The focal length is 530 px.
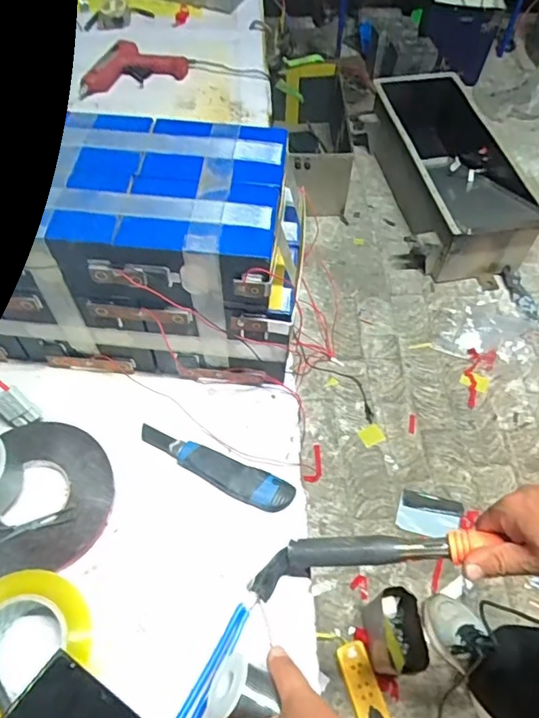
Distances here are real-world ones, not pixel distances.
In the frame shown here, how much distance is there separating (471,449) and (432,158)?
1.12 m

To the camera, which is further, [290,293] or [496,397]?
[496,397]

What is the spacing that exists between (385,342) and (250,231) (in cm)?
116.7

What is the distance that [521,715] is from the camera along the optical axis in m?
0.91

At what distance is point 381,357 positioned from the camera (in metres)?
1.57

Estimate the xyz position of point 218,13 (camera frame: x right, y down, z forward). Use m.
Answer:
(-0.119, -0.806, 1.225)

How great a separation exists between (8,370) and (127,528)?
0.26 m

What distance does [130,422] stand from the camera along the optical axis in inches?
24.82

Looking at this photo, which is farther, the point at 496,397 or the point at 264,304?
the point at 496,397

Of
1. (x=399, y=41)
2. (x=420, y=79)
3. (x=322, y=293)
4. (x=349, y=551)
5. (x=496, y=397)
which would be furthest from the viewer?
(x=399, y=41)

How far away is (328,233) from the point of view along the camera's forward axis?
1.85m

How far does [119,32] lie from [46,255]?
894 mm

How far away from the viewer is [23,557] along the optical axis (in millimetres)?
561

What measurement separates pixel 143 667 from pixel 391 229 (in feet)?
5.44

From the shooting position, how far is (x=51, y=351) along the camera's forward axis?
0.65 meters

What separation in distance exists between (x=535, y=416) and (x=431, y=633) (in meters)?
0.66

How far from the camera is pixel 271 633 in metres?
0.51

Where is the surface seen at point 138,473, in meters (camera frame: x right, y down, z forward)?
(-0.151, 0.132, 0.606)

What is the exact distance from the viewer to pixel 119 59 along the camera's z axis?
1.04 metres

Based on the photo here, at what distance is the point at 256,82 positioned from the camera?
104.4 centimetres

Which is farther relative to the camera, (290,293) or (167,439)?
(167,439)

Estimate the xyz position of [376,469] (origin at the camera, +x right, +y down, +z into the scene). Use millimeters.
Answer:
(281, 290, 1380)

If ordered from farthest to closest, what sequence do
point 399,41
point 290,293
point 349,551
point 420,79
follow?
point 399,41 > point 420,79 > point 290,293 > point 349,551
